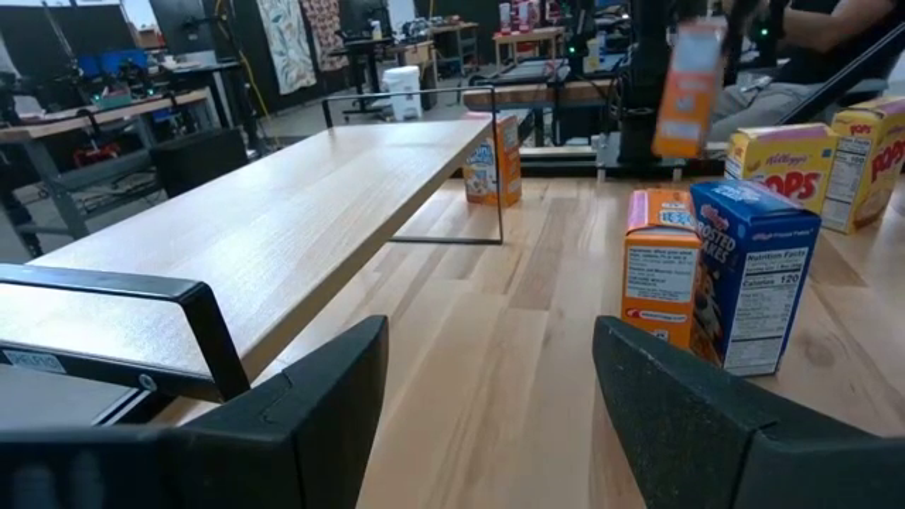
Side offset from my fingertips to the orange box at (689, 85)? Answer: About 22.0 cm right, I think.
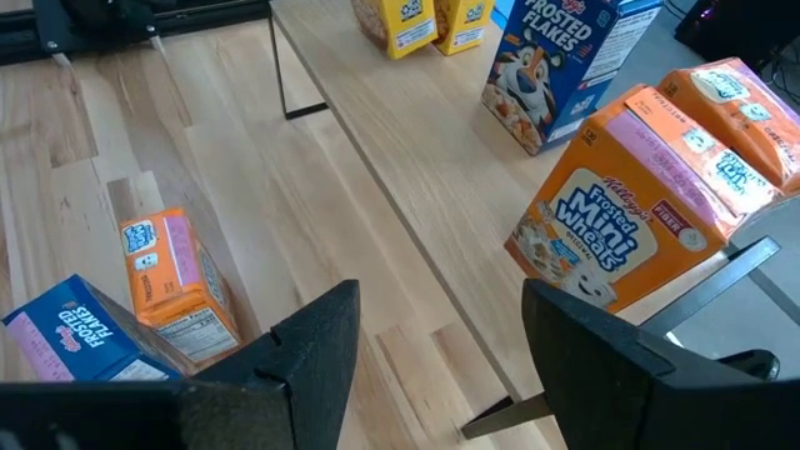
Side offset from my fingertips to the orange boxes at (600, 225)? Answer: About 7.6 cm right, I think.
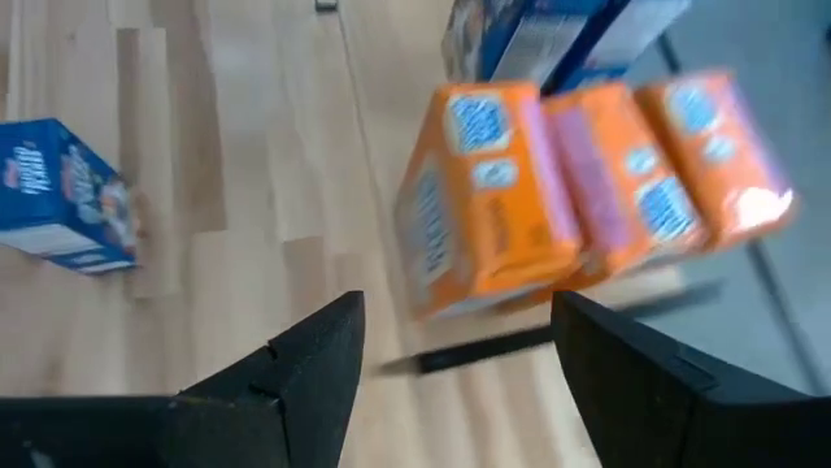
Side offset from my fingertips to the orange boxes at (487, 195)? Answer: About 1.1 cm right, I think.
